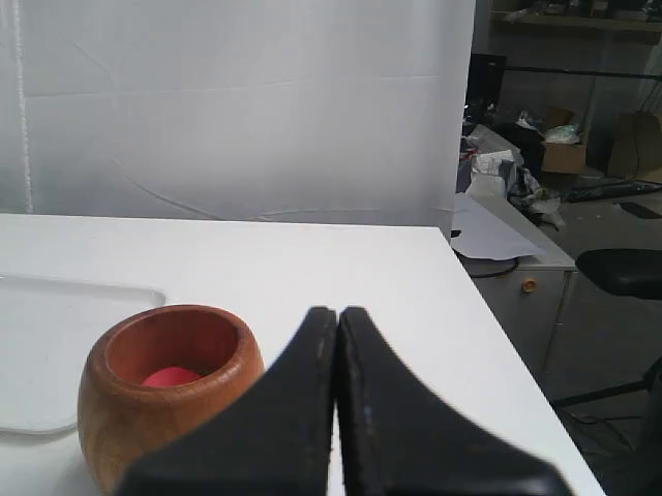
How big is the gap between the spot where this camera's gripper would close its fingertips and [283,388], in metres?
0.04

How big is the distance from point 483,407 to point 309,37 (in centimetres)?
54.2

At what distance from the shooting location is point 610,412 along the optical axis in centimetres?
149.3

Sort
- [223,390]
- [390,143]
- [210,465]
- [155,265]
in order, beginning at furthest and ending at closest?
[390,143]
[155,265]
[223,390]
[210,465]

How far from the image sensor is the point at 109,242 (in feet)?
2.08

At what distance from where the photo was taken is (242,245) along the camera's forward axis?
2.147 feet

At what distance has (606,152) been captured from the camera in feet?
11.77

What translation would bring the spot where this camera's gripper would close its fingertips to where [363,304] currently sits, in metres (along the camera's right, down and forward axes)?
(0.034, 0.048, 0.419)

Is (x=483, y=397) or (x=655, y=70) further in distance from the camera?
(x=655, y=70)

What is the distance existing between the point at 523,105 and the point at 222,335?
360.3 centimetres

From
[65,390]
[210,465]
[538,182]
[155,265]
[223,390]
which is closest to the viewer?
[210,465]

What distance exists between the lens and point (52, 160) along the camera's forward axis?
2.545 feet

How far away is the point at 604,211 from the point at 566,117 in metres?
0.73

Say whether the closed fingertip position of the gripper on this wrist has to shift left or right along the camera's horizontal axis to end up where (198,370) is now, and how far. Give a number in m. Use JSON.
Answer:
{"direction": "left", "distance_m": 0.084}

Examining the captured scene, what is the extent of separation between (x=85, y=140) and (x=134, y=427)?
633 mm

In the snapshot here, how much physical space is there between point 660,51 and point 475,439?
4.07 metres

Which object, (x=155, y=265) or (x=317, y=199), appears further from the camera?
(x=317, y=199)

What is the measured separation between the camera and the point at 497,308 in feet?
3.34

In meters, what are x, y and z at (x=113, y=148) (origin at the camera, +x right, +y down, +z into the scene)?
(-0.327, -0.119, 0.775)

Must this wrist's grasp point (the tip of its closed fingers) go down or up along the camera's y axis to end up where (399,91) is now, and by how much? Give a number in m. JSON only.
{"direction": "up", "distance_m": 0.235}

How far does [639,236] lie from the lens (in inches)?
109.34

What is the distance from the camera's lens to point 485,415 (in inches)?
15.73

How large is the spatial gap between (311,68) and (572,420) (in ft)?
4.18

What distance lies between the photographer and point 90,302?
51.0 cm

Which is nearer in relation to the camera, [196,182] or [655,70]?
[196,182]

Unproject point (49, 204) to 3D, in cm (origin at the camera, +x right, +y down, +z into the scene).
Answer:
(-43.8, -3.6, 80.2)

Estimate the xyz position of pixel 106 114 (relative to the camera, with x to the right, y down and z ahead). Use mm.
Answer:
(-329, -165, 753)
